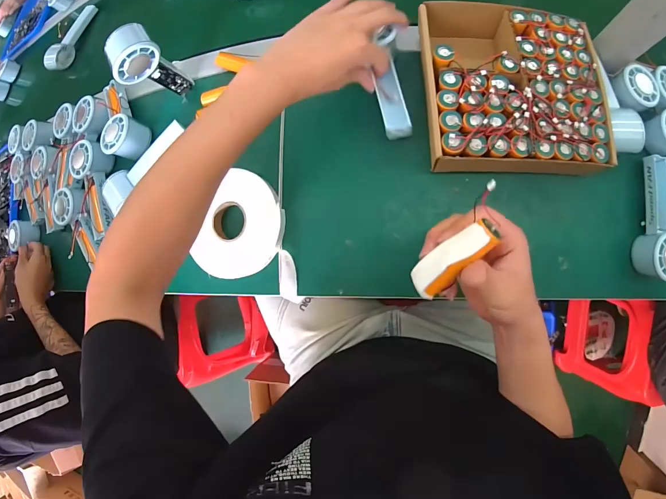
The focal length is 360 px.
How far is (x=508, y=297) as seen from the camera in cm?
24.7

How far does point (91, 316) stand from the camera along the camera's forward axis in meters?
0.251

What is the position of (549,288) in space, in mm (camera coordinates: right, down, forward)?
(254, 41, 361)

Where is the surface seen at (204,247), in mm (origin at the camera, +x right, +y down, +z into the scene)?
(-155, -5, 411)

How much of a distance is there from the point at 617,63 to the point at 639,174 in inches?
5.74

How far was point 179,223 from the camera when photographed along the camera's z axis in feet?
0.904

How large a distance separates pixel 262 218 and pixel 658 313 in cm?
75.6

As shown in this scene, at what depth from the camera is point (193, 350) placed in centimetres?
83.4

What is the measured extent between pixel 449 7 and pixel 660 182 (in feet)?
1.062

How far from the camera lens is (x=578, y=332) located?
84.3 cm

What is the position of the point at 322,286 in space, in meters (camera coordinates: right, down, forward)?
(-0.012, 0.043, 0.405)

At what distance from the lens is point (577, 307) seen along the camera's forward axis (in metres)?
0.872

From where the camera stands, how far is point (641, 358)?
1.833ft

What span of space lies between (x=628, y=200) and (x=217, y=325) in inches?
51.50

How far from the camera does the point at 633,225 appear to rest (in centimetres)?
32.3

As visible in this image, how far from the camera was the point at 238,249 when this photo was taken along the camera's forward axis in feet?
1.338
